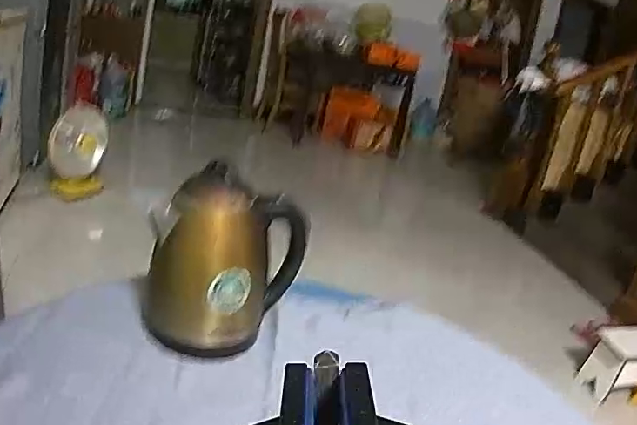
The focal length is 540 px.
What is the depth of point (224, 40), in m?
4.70
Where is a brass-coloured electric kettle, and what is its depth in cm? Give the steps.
Location: (209, 298)
Endpoints: (165, 346), (253, 193)
Apparent size = sqrt((253 - 165)**2 + (346 - 193)**2) = 177 px
Actual size ~ 22.5 cm
Distance from the camera = focal length * actual size / apparent size = 540 * 22.5 / 177 = 68.6 cm
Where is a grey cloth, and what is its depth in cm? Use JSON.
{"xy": [63, 408], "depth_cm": 52.1}
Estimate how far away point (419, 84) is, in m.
4.91
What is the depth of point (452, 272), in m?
2.55
